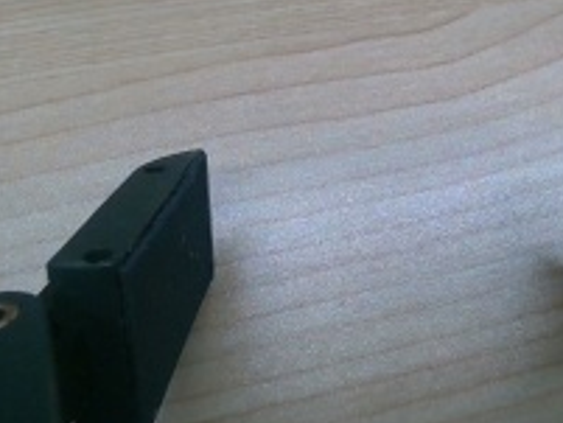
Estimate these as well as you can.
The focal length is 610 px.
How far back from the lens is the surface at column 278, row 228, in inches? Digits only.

4.5

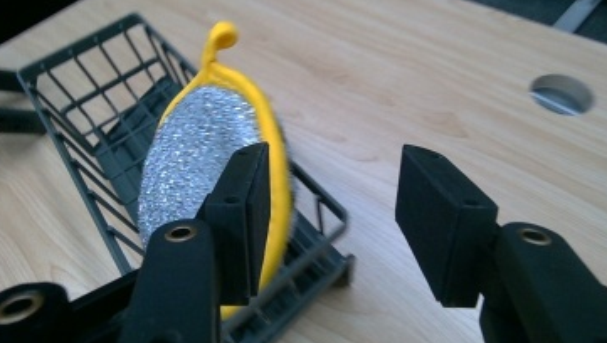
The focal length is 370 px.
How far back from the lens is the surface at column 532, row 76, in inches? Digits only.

12.9

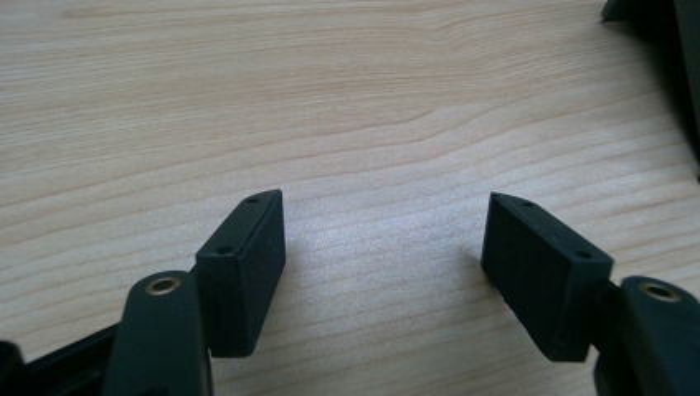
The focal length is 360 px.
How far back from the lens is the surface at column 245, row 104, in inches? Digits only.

5.6

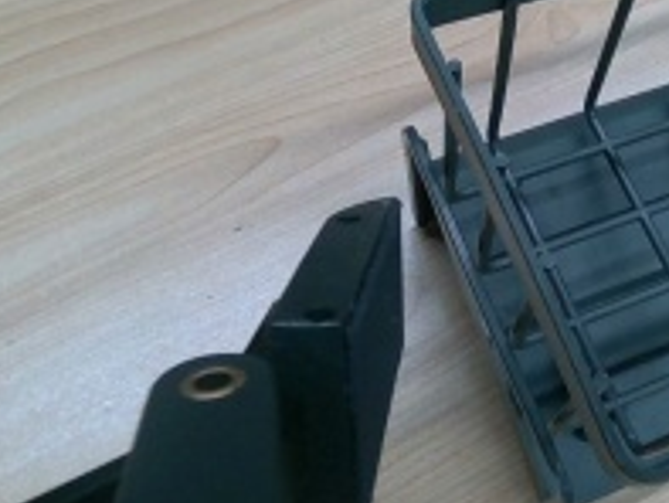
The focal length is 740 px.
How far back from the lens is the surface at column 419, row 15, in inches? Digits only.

5.1

